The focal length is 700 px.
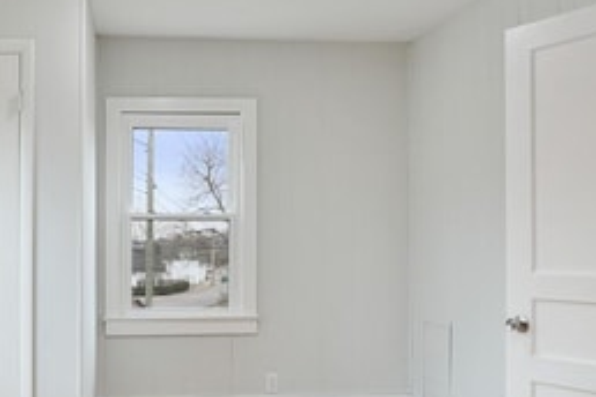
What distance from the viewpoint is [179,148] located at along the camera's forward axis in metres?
4.98

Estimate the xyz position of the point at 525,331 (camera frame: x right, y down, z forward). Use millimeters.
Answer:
(919, 567, 3102)

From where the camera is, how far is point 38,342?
323cm

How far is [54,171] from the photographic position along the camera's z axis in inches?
131

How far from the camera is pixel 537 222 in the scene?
312 centimetres

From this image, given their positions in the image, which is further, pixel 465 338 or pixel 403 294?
pixel 403 294

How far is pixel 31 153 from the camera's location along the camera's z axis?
10.8 ft

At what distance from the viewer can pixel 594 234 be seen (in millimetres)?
2921

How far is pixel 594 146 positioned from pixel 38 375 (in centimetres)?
261

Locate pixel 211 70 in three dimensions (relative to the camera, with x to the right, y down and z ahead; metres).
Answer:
(-0.64, -0.90, 5.01)

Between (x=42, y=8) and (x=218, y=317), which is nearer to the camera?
(x=42, y=8)

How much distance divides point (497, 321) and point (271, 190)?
5.86 ft

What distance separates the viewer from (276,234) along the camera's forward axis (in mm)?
5058

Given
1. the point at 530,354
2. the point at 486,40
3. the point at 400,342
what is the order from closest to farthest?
the point at 530,354 → the point at 486,40 → the point at 400,342

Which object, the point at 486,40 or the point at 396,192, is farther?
the point at 396,192

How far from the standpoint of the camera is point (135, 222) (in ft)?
15.9

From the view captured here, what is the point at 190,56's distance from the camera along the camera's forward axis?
497 cm

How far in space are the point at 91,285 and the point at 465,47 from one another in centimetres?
267

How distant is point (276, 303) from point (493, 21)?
224cm

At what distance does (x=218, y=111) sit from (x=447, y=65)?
1516mm

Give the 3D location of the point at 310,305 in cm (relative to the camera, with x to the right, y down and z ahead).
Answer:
(7, 78, 507)

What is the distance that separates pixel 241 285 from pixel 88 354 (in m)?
1.44

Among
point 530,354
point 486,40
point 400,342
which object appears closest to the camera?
point 530,354
